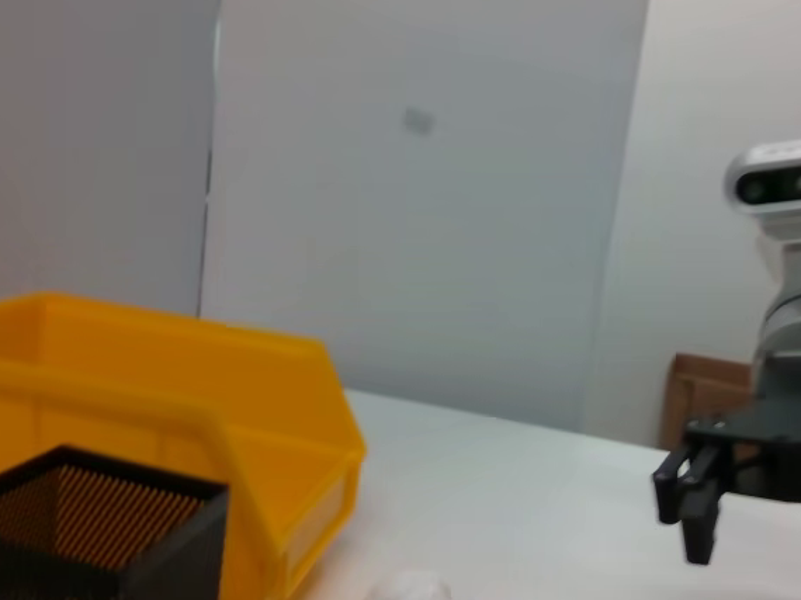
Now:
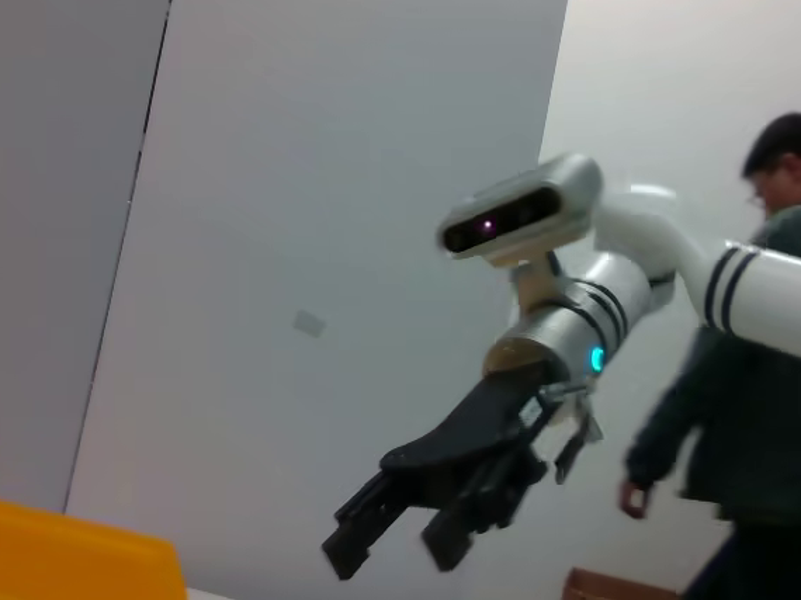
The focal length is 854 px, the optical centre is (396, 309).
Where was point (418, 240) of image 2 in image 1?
[529, 16]
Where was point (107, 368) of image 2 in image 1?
[220, 180]
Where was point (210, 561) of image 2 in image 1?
[339, 360]
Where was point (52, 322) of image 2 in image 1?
[163, 135]
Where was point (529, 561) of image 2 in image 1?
[631, 348]
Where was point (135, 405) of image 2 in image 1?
[252, 215]
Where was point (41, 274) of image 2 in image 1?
[146, 85]
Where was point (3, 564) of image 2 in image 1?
[165, 369]
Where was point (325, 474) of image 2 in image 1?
[444, 272]
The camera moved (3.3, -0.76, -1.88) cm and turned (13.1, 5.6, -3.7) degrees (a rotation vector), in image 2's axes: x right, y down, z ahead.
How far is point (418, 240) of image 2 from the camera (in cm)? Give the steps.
In image 1: (529, 16)
Lens distortion: small
Without the rotation = (529, 16) rotated by (-13.1, -5.6, 3.7) degrees = (451, 230)
Shift in x = 451 - 418 = 33 px
Pixels from centre = 451 - 396 = 55 px
Depth = (focal length * move right - pixels from centre * move ahead) / shift = (854 * 3.3 - 55 * (-1.88)) / 33 = (2818.2 - (-103.4)) / 33 = 2921.6 / 33 = 88.5 cm
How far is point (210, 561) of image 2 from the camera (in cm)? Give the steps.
In image 1: (339, 360)
Lens distortion: small
Without the rotation = (339, 360) rotated by (-13.1, -5.6, 3.7) degrees = (240, 557)
Shift in x = 240 - 210 = 30 px
Pixels from centre = 240 - 396 = -156 px
Depth = (focal length * move right - pixels from centre * move ahead) / shift = (854 * 3.3 - (-156) * (-1.88)) / 30 = (2818.2 - 293.28) / 30 = 2524.92 / 30 = 84.2 cm
